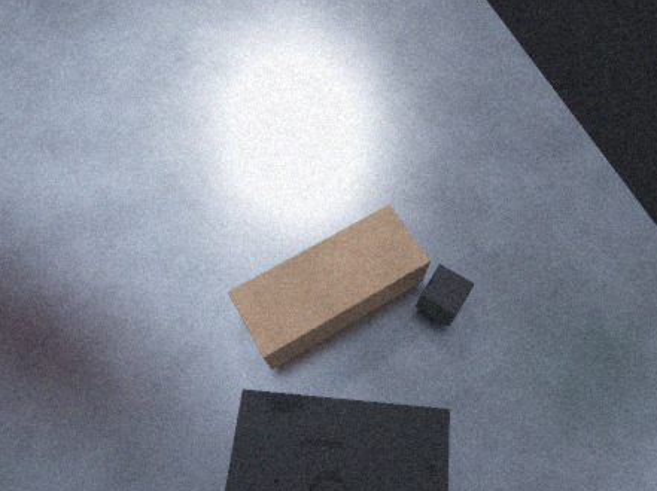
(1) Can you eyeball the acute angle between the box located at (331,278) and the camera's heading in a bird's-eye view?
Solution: 64°
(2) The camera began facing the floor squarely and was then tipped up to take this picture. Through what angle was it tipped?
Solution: 24°
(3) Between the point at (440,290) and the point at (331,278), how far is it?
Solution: 10 cm
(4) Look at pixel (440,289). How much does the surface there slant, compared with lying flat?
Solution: 0°
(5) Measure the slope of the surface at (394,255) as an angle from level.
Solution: 0°
